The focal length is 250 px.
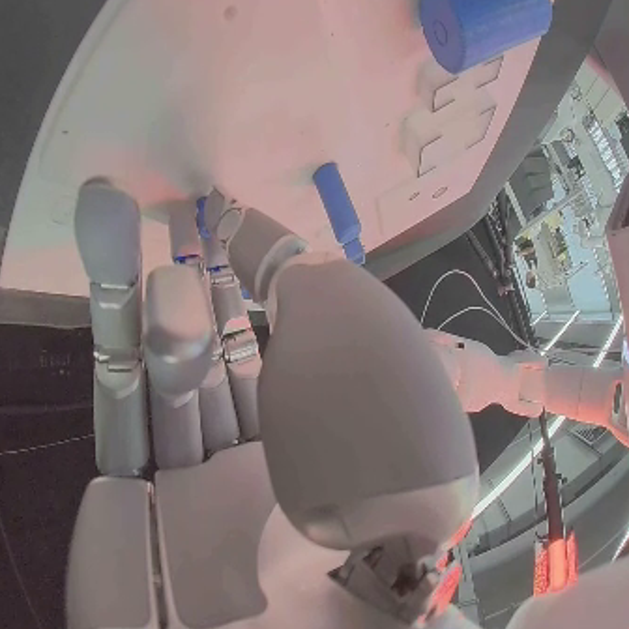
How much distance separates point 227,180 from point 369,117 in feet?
0.302

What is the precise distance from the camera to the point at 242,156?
0.121 meters

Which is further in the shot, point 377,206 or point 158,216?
point 377,206

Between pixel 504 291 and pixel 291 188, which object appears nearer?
pixel 291 188

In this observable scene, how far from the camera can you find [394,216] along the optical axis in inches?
11.45

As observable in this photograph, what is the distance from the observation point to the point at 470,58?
0.074 meters

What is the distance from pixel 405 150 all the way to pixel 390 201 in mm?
74

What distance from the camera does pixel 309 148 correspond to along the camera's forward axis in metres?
0.138

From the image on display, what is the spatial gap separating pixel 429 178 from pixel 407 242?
0.773 feet

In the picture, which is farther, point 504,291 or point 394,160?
point 504,291

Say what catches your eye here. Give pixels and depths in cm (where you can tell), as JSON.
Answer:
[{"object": "thick blue cylinder", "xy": [485, 14]}, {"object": "blue peg", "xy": [337, 210], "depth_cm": 13.7}]

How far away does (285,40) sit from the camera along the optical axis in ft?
0.247

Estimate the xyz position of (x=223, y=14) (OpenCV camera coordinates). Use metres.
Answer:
(-0.029, -0.082, 0.057)

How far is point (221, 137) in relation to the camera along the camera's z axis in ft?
0.343

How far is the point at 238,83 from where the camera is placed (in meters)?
0.084

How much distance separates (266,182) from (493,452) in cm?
133.1

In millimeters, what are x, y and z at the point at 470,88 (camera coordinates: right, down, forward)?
(104, -111, 119)

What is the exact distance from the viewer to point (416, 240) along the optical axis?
1.587ft
